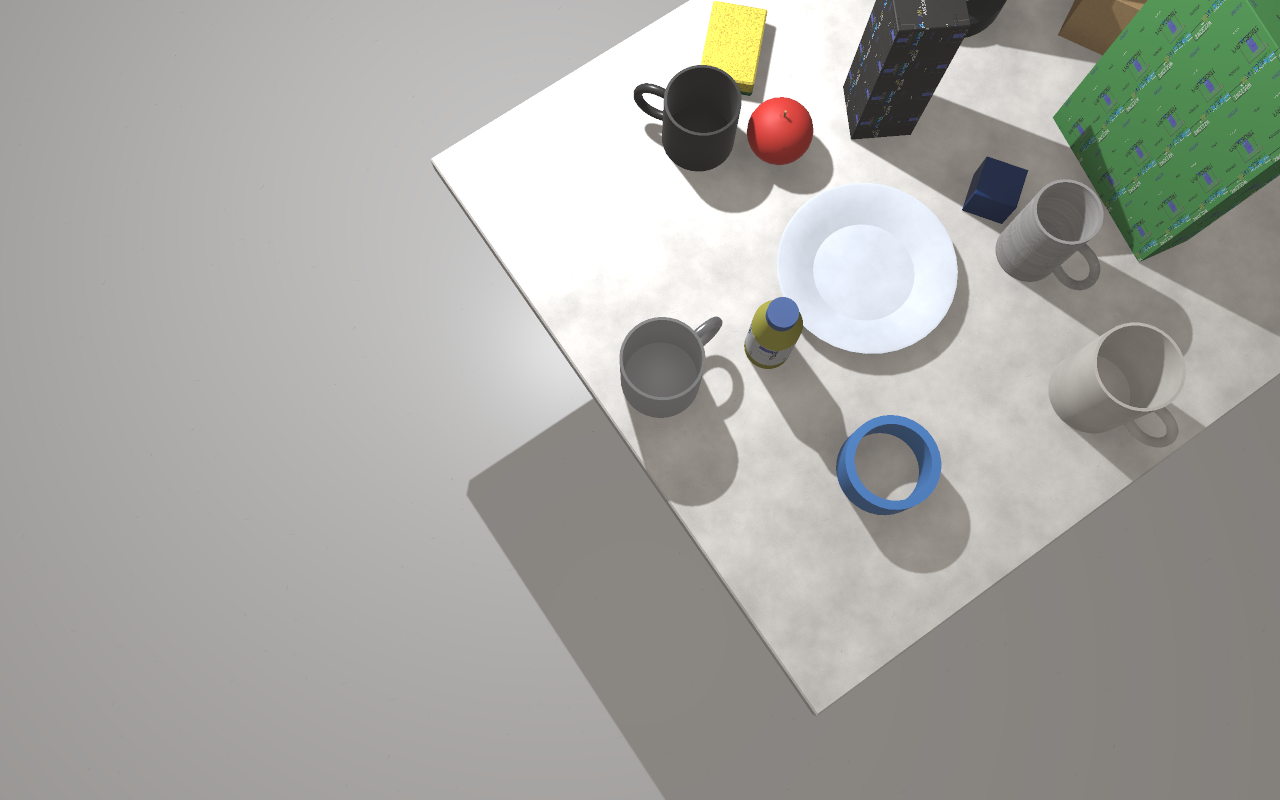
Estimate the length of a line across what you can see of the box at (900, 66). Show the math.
Real span ≈ 8.9 cm
Endpoints: (857, 50), (939, 81)
Apparent span = sqrt((939 - 857)^2 + (81 - 50)^2) = 88 px
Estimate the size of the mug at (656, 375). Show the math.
Real span ≈ 9.7 cm
Endpoints: (644, 413), (676, 320)
Apparent span = sqrt((676 - 644)^2 + (413 - 320)^2) = 98 px
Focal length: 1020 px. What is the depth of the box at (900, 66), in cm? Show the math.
Depth = focal length * real span / apparent span = 1020 * 8.9 / 88 = 103.2 cm
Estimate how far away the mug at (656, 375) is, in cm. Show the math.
Depth = focal length * real span / apparent span = 1020 * 9.7 / 98 = 101.0 cm
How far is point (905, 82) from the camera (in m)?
1.01
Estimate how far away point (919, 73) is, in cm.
99.5
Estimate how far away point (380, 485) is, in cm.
164.3
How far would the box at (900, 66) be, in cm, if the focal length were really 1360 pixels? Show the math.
Depth = focal length * real span / apparent span = 1360 * 8.9 / 88 = 137.5 cm
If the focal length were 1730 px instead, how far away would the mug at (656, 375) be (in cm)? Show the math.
Depth = focal length * real span / apparent span = 1730 * 9.7 / 98 = 171.2 cm
